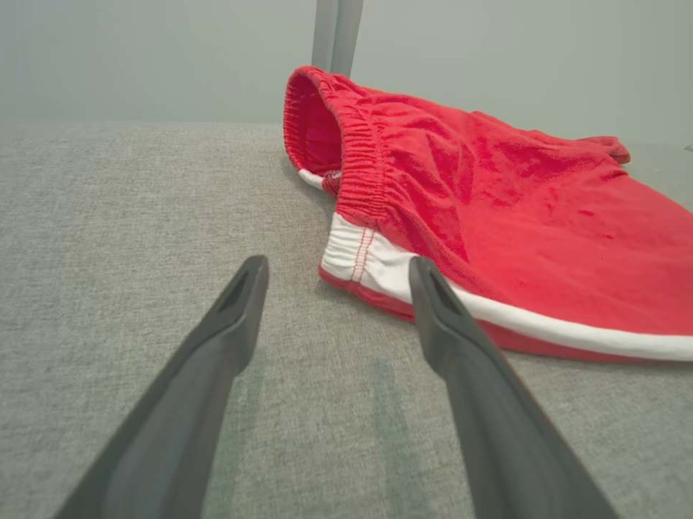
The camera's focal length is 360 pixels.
1. Next: depth of the surface at (687, 474) minus depth of the surface at (32, 432).
A: 2.7 cm
B: 1.7 cm
C: 4.4 cm
A
2. In terms of distance to the camera, which is greater: the surface at (271, 378) or the surface at (493, 176)?
A: the surface at (271, 378)
B: the surface at (493, 176)
B
3. Can you tell how much farther the camera is from the surface at (655, 292) than from the surface at (111, 308)?
A: 3.2 cm
B: 4.8 cm
C: 7.3 cm
D: 2.1 cm
B
